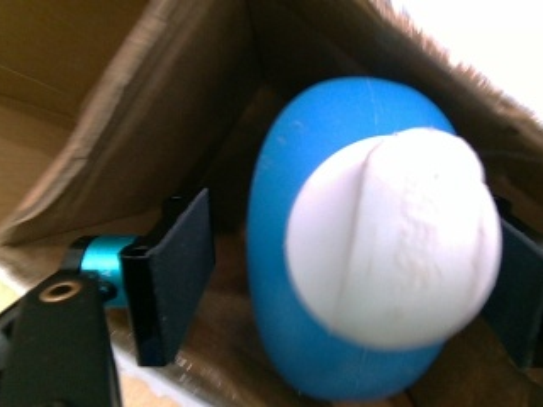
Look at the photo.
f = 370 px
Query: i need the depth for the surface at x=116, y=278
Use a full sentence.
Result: In camera coordinates, the surface at x=116, y=278 has a depth of 0.076 m.
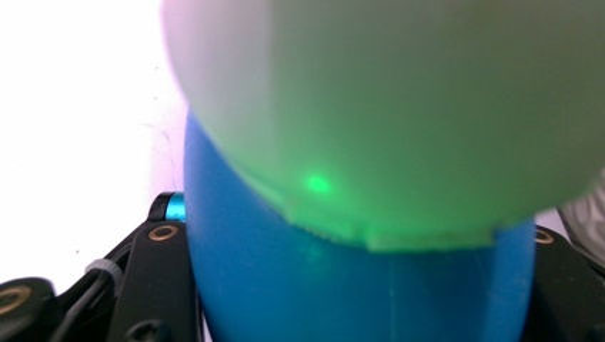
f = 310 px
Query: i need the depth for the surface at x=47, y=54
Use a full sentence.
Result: In camera coordinates, the surface at x=47, y=54 has a depth of 0.294 m.
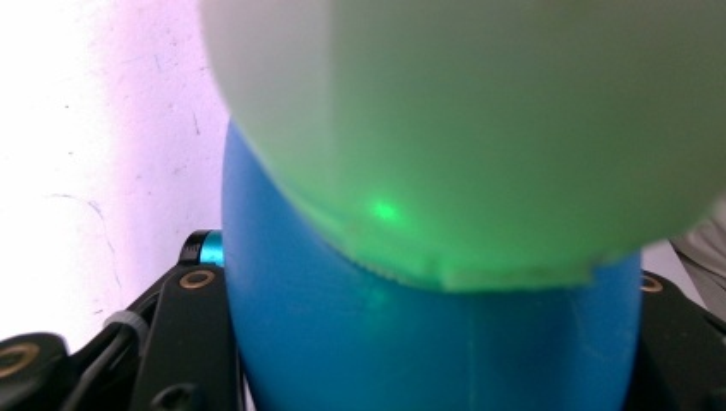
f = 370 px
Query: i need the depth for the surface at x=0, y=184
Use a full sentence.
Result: In camera coordinates, the surface at x=0, y=184 has a depth of 0.215 m.
